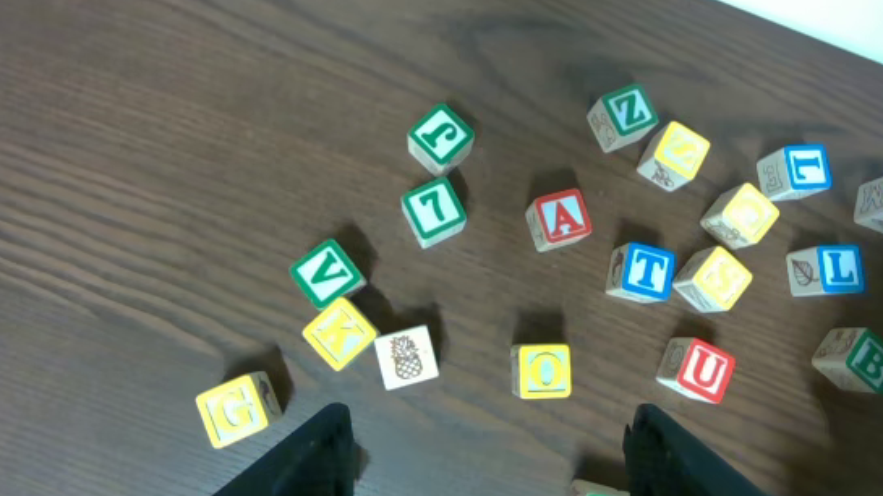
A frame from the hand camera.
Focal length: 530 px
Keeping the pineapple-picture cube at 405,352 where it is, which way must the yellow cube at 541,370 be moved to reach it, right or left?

left

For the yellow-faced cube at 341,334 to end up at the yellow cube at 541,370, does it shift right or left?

right

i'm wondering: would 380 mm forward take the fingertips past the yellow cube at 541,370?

Yep.

